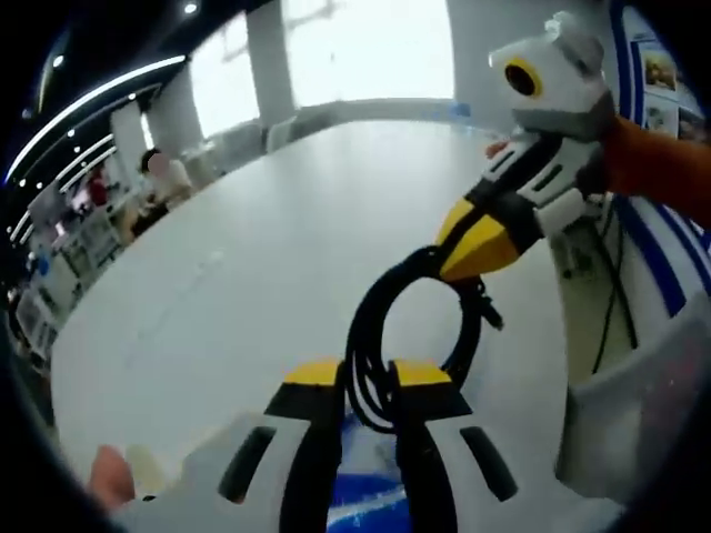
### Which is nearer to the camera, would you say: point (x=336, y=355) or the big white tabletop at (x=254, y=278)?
point (x=336, y=355)

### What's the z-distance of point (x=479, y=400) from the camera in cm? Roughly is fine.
approximately 18cm

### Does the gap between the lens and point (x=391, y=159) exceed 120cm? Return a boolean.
false

